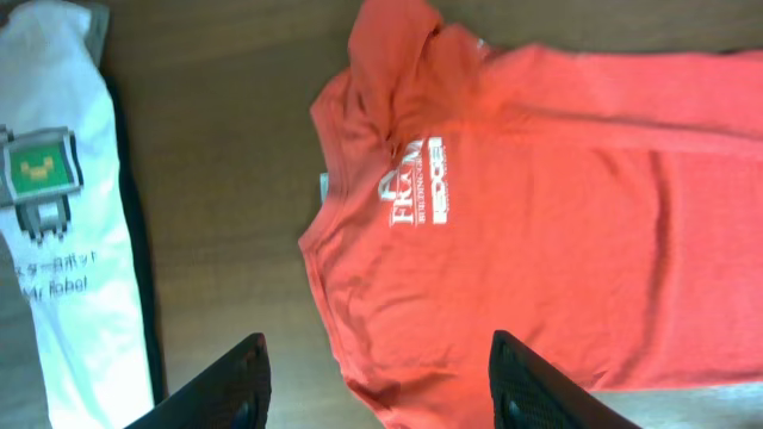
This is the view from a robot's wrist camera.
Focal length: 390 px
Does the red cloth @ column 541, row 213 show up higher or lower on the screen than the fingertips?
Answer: Higher.
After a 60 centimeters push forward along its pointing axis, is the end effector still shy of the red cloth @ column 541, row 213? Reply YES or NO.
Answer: NO.
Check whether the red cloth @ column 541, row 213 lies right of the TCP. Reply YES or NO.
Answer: YES.
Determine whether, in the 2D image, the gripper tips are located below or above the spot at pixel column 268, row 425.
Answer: Above.
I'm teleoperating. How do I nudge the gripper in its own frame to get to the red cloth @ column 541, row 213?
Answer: 17.8 centimeters right, then 11.6 centimeters down, then 31.9 centimeters forward.
